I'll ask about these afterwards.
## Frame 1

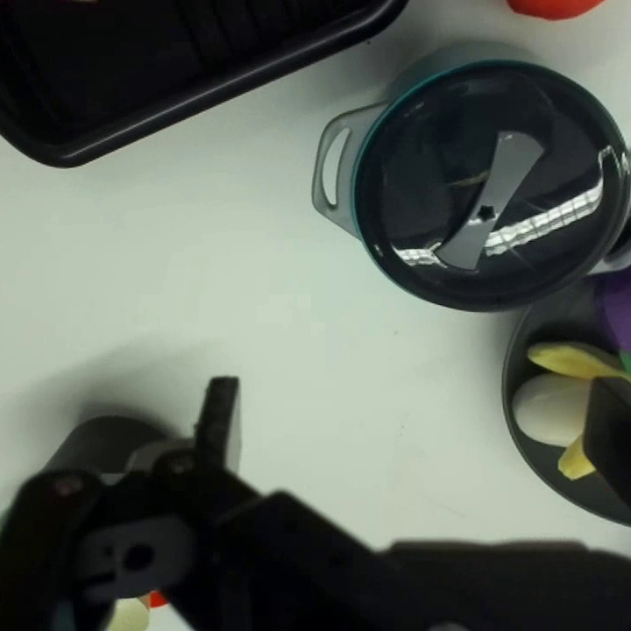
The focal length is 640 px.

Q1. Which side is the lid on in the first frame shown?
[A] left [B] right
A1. [B] right

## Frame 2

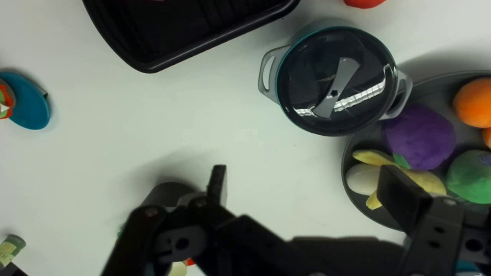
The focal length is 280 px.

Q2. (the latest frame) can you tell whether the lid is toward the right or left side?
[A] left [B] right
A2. [B] right

